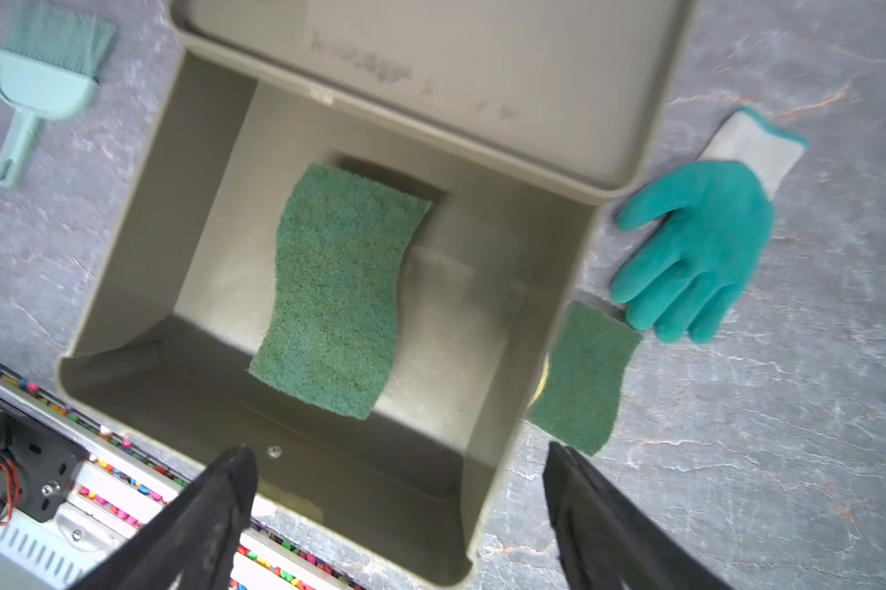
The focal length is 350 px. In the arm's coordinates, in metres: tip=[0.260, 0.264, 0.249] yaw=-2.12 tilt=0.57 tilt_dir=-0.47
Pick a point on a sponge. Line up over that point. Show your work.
Sponge: pixel (339, 293)
Spot straight below the gripper: (405, 392)
Gap right in the picture ≈ -0.034 m
Gap up in the picture ≈ 0.050 m
Picture right, in the arm's axes = (cos(yaw), sin(yaw)) = (cos(-2.12), sin(-2.12)) = (-0.522, -0.853)
Picture up, in the arm's axes = (-sin(yaw), cos(yaw)) = (0.853, -0.522)
Move = gap right * picture right + gap up * picture up = -0.034 * (-0.522, -0.853) + 0.050 * (0.853, -0.522) = (0.060, 0.003) m
Goal = tip + move = (0.260, 0.264) + (0.060, 0.003) = (0.320, 0.267) m
Length of the move = sqrt(0.060^2 + 0.003^2) = 0.060 m
Already lined up (within 0.02 m)? 0.060 >= 0.02, so no
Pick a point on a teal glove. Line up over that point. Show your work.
Teal glove: pixel (691, 250)
Spot straight below the gripper: (405, 392)
Gap right in the picture ≈ 0.251 m
Gap up in the picture ≈ 0.096 m
Picture right, in the arm's axes = (cos(yaw), sin(yaw)) = (cos(-2.12), sin(-2.12)) = (-0.522, -0.853)
Picture up, in the arm's axes = (-sin(yaw), cos(yaw)) = (0.853, -0.522)
Move = gap right * picture right + gap up * picture up = 0.251 * (-0.522, -0.853) + 0.096 * (0.853, -0.522) = (-0.049, -0.264) m
Goal = tip + move = (0.260, 0.264) + (-0.049, -0.264) = (0.211, 0.000) m
Length of the move = sqrt((-0.049)^2 + (-0.264)^2) = 0.269 m
Already lined up (within 0.02 m)? 0.269 >= 0.02, so no
